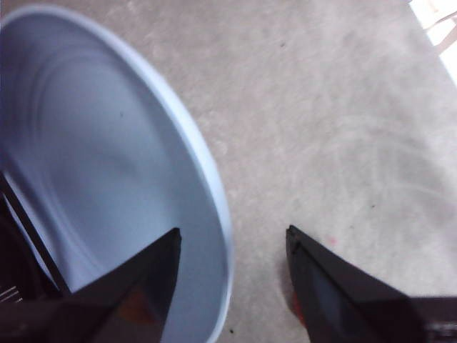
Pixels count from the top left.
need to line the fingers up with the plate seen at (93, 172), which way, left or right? left
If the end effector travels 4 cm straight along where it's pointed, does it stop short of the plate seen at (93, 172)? yes
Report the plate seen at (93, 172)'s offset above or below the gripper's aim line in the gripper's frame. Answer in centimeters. 0.1 up
